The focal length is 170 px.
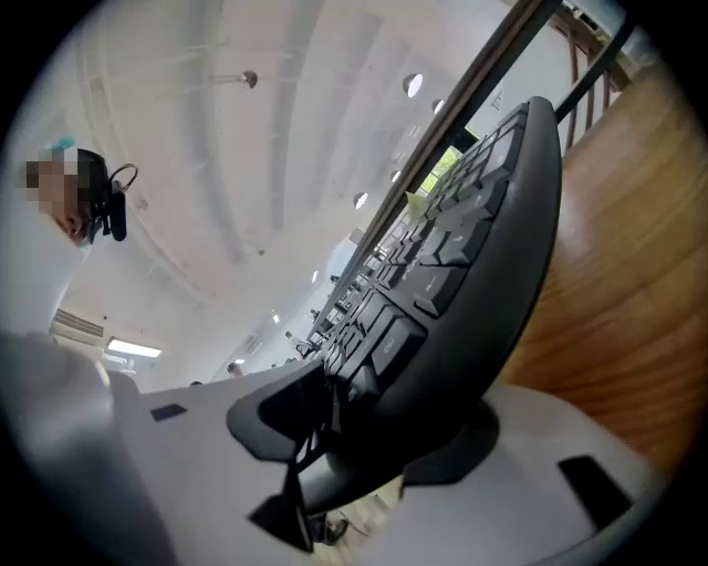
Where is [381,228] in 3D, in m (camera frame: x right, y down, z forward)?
(0.099, -0.207, 0.638)

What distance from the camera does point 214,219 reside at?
2.442 metres

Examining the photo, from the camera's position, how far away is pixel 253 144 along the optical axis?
2122mm

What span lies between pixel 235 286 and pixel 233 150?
9.674 feet

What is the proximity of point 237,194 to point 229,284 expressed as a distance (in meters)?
2.091

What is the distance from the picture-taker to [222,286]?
3.308 metres

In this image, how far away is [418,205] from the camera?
0.264 m

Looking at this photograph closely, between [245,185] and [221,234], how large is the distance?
111.1 centimetres

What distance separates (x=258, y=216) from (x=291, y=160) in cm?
145.7

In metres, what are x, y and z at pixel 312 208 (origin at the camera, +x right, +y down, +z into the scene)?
(-1.258, -2.101, 4.543)

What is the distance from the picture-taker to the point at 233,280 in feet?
11.485

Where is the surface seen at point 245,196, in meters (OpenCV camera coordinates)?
(-2.198, -1.680, 2.757)

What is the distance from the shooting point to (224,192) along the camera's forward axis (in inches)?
90.40

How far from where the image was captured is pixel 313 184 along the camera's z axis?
4.207m

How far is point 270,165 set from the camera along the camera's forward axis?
2.754 metres

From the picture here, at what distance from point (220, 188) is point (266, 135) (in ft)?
3.998

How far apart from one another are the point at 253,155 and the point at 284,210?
1686 mm

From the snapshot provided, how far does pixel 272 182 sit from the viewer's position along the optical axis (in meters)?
3.140
